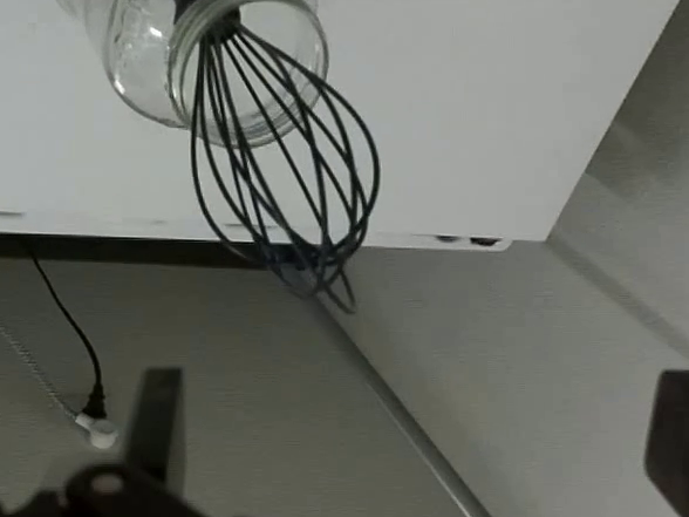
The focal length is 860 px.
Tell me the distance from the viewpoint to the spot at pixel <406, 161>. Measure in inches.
about 24.2 in
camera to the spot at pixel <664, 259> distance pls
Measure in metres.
about 0.878 m
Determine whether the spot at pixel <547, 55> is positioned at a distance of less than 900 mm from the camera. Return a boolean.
true
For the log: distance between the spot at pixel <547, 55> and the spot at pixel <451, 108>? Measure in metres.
about 0.077 m
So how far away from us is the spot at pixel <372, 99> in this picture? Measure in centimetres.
about 56.9 cm
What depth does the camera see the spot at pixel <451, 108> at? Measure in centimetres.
about 60.4 cm
